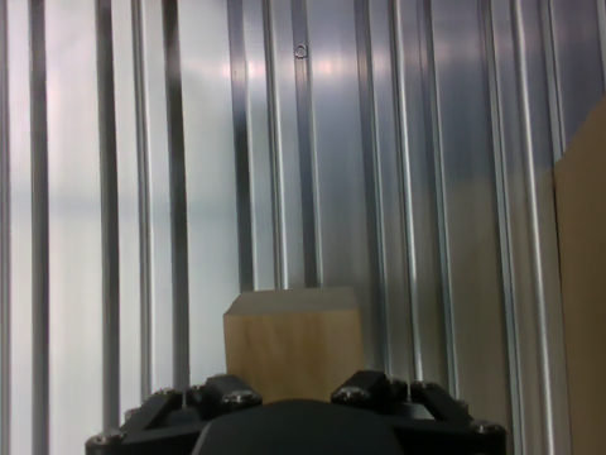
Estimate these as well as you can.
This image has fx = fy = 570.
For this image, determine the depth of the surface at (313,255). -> Roughly 35cm.
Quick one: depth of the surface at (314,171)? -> Roughly 35cm.
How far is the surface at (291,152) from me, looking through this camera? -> Roughly 35cm.
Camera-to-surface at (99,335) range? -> Roughly 34cm.
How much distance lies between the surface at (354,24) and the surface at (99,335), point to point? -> Roughly 25cm.
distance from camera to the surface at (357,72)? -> Roughly 36cm.
